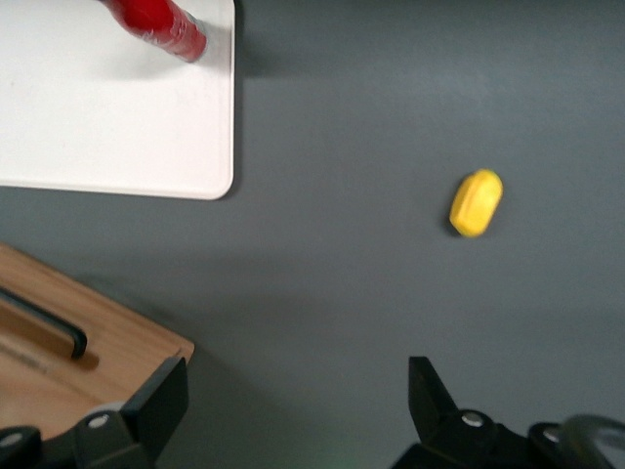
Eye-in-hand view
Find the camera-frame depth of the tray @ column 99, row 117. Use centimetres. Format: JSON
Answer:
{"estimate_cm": 49.1}
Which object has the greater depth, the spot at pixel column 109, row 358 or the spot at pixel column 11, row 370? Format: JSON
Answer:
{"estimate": "spot at pixel column 109, row 358"}
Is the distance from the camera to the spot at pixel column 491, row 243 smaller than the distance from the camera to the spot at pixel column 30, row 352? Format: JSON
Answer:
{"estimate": false}
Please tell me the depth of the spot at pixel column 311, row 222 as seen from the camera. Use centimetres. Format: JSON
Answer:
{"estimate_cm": 50.0}
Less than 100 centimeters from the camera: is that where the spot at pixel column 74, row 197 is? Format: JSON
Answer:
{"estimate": true}
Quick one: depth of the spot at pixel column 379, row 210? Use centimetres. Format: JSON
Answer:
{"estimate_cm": 49.0}
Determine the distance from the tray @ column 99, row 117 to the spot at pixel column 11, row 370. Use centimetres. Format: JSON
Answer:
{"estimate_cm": 31.4}
